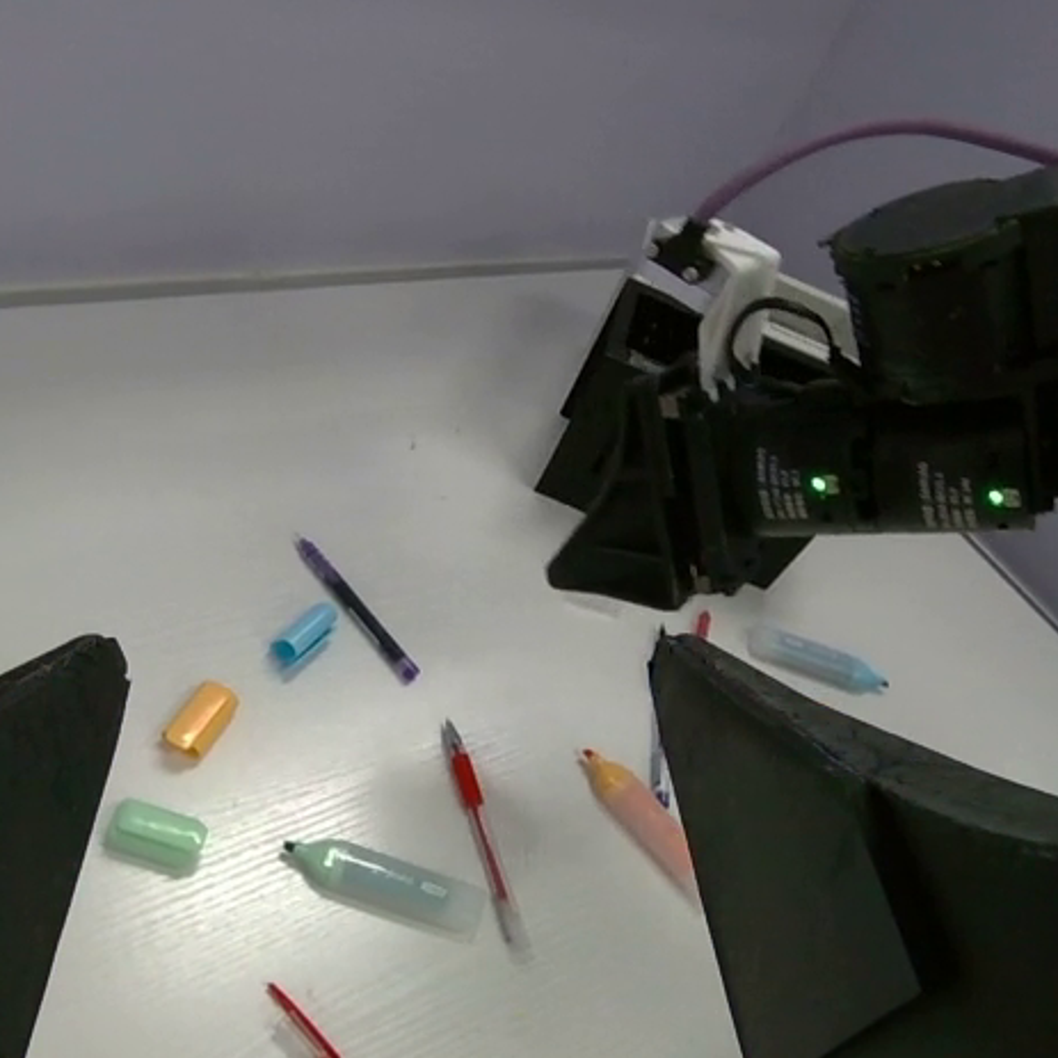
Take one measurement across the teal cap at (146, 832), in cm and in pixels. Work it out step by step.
Real span ~ 4.3 cm
Opposite edges: (112, 819), (200, 852)
Span in pixels = sqrt((200 - 112)**2 + (852 - 819)**2) = 94 px
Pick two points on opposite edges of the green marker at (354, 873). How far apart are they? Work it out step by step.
Real span ~ 10.1 cm
Opposite edges: (284, 850), (480, 915)
Span in pixels = sqrt((480 - 284)**2 + (915 - 850)**2) = 206 px
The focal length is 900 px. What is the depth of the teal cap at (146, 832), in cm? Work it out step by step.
Depth = focal length * real span / span in pixels = 900 * 4.3 / 94 = 41.2 cm
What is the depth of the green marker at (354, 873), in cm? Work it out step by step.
Depth = focal length * real span / span in pixels = 900 * 10.1 / 206 = 44.1 cm
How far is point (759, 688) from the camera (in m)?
0.113
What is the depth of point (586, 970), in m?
0.438
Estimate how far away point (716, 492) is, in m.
0.350
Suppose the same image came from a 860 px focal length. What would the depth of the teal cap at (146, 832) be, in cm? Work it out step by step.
Depth = focal length * real span / span in pixels = 860 * 4.3 / 94 = 39.3 cm
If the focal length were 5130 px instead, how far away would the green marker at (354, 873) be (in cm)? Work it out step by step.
Depth = focal length * real span / span in pixels = 5130 * 10.1 / 206 = 251.5 cm
